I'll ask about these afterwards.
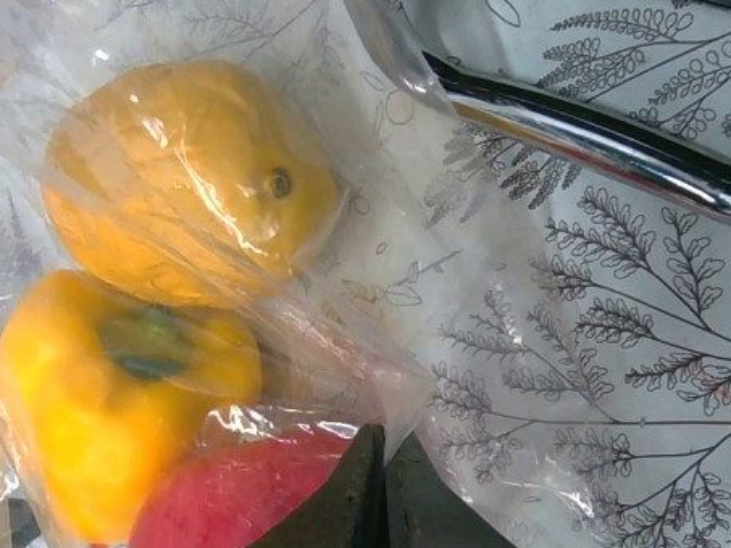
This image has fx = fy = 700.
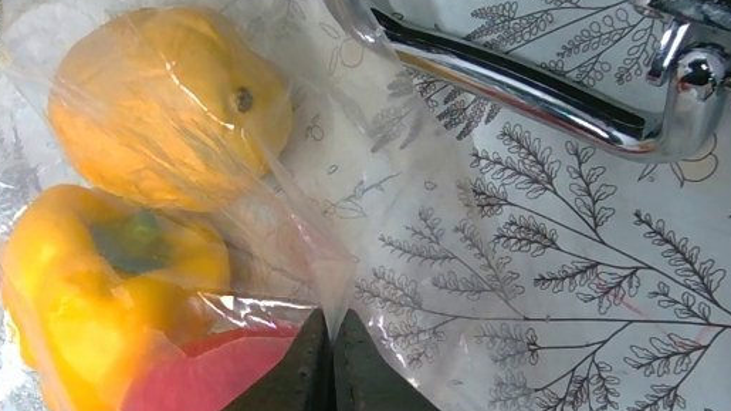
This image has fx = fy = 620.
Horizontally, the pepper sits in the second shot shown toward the left.
